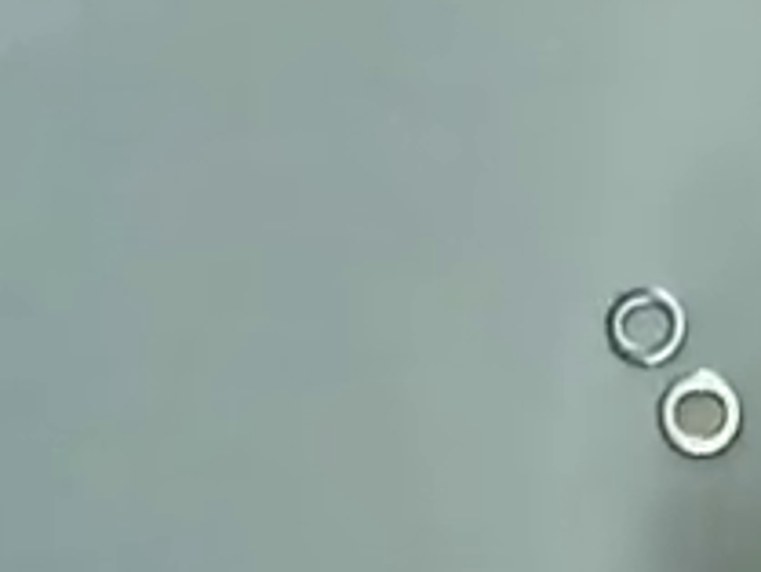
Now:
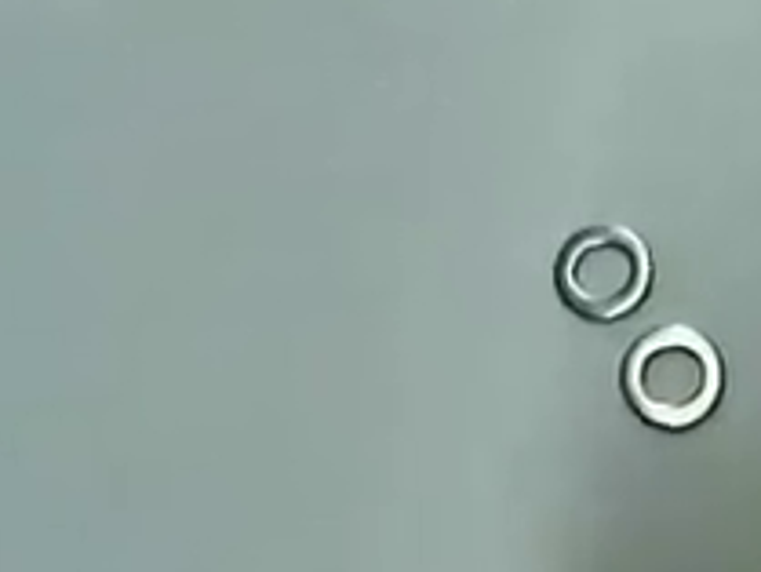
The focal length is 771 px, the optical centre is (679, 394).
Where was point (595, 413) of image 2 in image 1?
[637, 445]
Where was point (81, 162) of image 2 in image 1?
[162, 198]
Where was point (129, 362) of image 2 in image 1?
[214, 385]
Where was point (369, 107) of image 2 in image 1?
[438, 170]
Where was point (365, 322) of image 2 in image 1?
[437, 361]
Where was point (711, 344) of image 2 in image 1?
[732, 389]
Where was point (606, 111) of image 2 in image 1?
[648, 184]
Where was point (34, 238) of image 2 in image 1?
[116, 265]
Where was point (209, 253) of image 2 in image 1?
[291, 291]
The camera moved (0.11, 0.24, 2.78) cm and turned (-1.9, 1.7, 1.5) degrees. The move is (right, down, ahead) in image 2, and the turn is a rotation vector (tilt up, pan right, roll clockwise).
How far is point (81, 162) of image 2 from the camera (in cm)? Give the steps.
Same point in image 1: (162, 198)
Lens distortion: too large to triangulate
Depth ≈ 17.0 cm
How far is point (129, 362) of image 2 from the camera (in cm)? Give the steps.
Same point in image 1: (214, 385)
Lens distortion: too large to triangulate
Depth ≈ 15.7 cm
